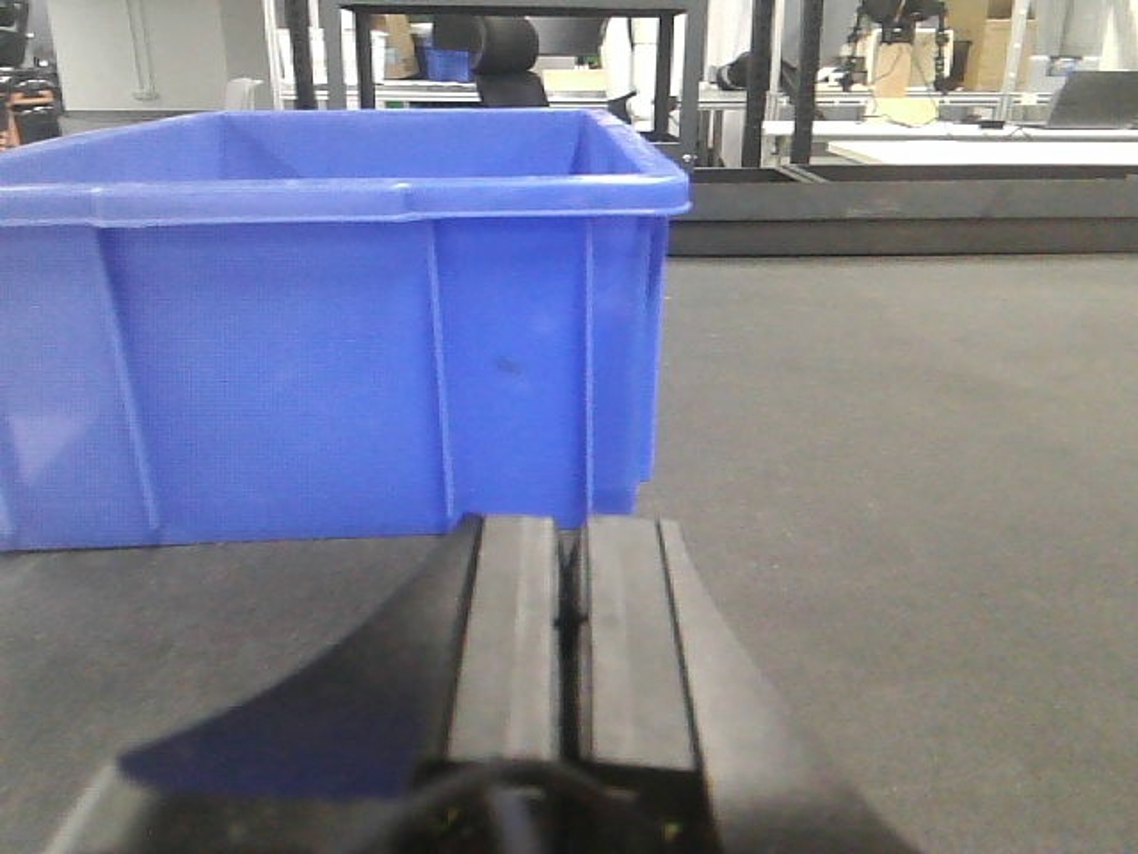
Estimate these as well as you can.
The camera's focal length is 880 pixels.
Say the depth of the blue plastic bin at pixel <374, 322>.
It's roughly 37.5 centimeters from the lens.
